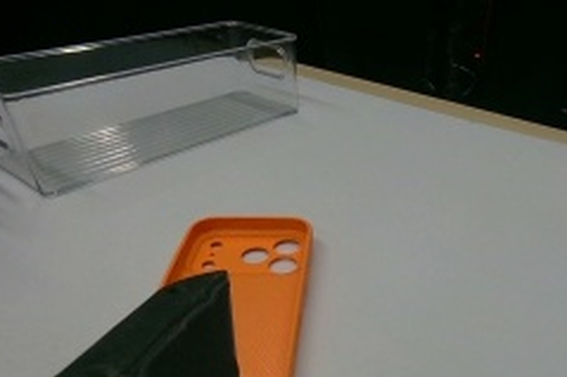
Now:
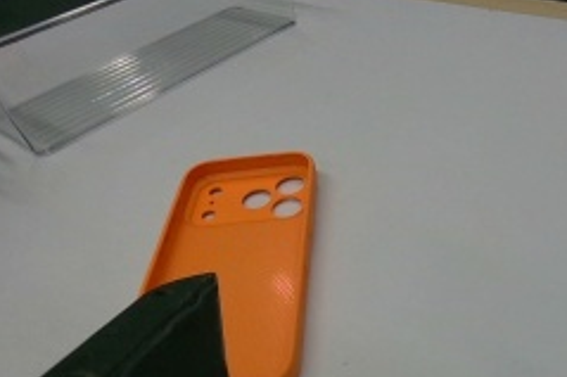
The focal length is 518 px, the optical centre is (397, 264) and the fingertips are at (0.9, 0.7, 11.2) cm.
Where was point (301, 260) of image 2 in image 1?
[295, 311]
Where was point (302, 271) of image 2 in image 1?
[296, 321]
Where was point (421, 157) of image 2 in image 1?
[407, 235]
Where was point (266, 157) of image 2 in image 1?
[267, 219]
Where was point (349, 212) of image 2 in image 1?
[341, 275]
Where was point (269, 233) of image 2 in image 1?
[265, 286]
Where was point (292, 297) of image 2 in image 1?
[286, 343]
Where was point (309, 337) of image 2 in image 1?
out of view
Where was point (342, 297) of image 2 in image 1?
[332, 347]
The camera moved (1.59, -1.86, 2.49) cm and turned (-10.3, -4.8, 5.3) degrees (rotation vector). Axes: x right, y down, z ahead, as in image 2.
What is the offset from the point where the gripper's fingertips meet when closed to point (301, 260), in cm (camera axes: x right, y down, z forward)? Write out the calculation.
In image 1: (295, 311)
Lens distortion: small
Without the rotation = (295, 311) rotated by (10.3, 4.8, -5.3) degrees = (340, 225)
Parallax in x = 340 - 301 = 39 px
Pixels from centre = 340 - 397 = -57 px
Depth = (focal length · move right - pixels from centre · move ahead) / parallax = (518 · 1.59 - (-57) · 2.49) / 39 = (823.62 - (-141.93)) / 39 = 965.55 / 39 = 24.8 cm
Right of the camera = (x - centre x) · depth / focal length = (301 - 397) · 24.8 / 518 = -4.6 cm
Down from the camera = (y - centre y) · depth / focal length = (260 - 264) · 24.8 / 518 = -0.2 cm
Offset = (right, down, depth) - fingertips = (-4.6, -0.2, 24.8) - (0.9, 0.7, 11.2) = (-5.5, -0.9, 13.6) cm
If I closed now, would that point be between the fingertips? no
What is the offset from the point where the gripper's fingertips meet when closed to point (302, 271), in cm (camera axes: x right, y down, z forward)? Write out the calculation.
In image 1: (296, 321)
Lens distortion: small
Without the rotation = (296, 321) rotated by (10.3, 4.8, -5.3) degrees = (342, 234)
Parallax in x = 342 - 302 = 40 px
Pixels from centre = 342 - 397 = -55 px
Depth = (focal length · move right - pixels from centre · move ahead) / parallax = (518 · 1.59 - (-55) · 2.49) / 40 = (823.62 - (-136.95)) / 40 = 960.57 / 40 = 24.0 cm
Right of the camera = (x - centre x) · depth / focal length = (302 - 397) · 24.0 / 518 = -4.4 cm
Down from the camera = (y - centre y) · depth / focal length = (271 - 264) · 24.0 / 518 = 0.3 cm
Offset = (right, down, depth) - fingertips = (-4.4, 0.3, 24.0) - (0.9, 0.7, 11.2) = (-5.3, -0.4, 12.8) cm
If I closed now, would that point be between the fingertips? no
